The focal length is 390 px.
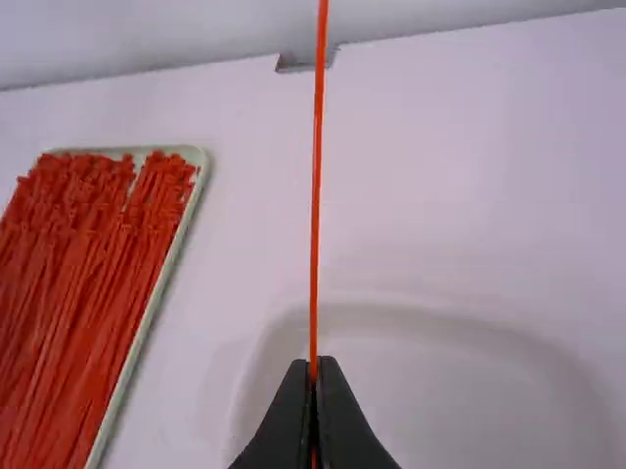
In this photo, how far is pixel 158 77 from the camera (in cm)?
47.4

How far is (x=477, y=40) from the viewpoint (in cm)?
32.9

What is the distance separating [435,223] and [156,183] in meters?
0.263

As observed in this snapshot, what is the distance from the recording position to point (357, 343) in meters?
0.248

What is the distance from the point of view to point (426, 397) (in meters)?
0.222

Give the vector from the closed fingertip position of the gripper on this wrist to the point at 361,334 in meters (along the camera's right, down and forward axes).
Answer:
(0.030, 0.027, 0.154)

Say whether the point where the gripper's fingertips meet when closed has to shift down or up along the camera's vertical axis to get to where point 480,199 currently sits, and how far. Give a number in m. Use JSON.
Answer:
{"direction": "up", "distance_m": 0.062}

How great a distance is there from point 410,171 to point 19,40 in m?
0.573

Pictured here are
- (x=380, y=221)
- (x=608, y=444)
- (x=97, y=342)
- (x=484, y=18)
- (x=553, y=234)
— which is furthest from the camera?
(x=484, y=18)

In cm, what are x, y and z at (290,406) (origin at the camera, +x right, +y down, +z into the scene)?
(-0.4, 3.0, 6.8)

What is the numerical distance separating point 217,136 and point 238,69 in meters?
0.094

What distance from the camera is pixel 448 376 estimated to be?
223mm

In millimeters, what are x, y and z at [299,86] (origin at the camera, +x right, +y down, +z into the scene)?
(-14, -151, 379)

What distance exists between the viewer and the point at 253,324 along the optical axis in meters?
0.284

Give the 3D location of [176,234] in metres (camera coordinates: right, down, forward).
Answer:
(-0.118, -0.004, 0.330)

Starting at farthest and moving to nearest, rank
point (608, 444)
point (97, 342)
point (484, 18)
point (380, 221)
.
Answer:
1. point (484, 18)
2. point (97, 342)
3. point (380, 221)
4. point (608, 444)

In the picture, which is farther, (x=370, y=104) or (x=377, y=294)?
(x=370, y=104)

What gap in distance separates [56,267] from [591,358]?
0.430m

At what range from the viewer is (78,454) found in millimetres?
275

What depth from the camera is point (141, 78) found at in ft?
1.594

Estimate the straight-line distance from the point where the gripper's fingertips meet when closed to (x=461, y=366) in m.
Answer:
0.159

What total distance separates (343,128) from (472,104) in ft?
0.348

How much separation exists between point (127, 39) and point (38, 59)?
0.597ft

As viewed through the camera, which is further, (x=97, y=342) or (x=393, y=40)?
(x=393, y=40)

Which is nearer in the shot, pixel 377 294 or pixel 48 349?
pixel 377 294

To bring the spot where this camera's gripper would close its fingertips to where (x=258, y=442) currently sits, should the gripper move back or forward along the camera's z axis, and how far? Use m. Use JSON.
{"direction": "back", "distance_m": 0.036}

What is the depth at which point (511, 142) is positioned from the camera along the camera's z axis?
0.911 feet
